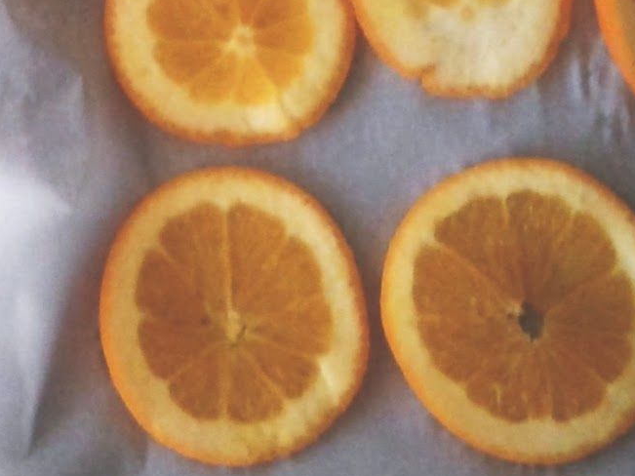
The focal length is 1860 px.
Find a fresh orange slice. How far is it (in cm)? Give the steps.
Location: (527, 309)
Edge pixels: (455, 175), (602, 447)
Span in pixels = √((602 - 455)² + (447 - 175)²) = 309 px
True span ≈ 7.2 cm
Depth = focal length × true span / span in pixels = 1860 × 7.2 / 309 = 43.3 cm
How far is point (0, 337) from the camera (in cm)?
43.3
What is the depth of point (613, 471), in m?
0.429
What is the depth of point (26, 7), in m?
0.440
